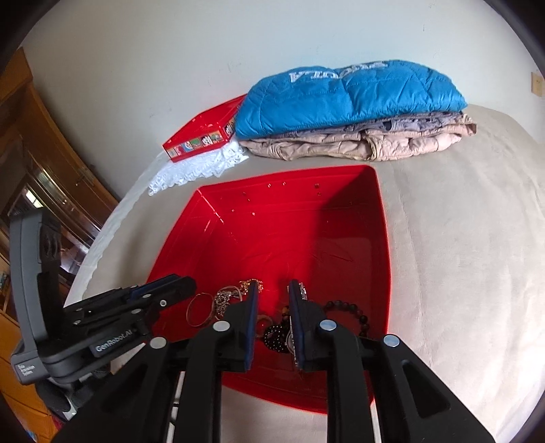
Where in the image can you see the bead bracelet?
(351, 308)

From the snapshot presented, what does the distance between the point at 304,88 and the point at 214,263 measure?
1.164 ft

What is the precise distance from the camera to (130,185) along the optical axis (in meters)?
1.167

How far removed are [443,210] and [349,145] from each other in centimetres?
19.0

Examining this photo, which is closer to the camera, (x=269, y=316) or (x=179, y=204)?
(x=269, y=316)

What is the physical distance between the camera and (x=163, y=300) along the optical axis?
13.7cm

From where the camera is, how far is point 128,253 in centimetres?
39.9

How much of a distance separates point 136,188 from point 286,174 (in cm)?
68.1

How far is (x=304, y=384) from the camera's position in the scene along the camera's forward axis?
6.11 inches

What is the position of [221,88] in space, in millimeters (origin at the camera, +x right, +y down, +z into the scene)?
(-172, -490, 577)

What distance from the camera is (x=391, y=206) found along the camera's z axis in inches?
9.37

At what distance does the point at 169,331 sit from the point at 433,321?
12.21 inches

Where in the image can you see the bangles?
(199,310)

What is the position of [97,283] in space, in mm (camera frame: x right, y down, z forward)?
(-450, 130, 387)

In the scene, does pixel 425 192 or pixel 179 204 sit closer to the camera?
pixel 425 192

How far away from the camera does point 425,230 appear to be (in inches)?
7.86

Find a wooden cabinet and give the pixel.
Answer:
[41, 164]

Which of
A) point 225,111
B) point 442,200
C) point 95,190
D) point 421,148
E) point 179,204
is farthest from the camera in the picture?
point 95,190

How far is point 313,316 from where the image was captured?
8.4 centimetres

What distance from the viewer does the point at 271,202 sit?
0.293 m
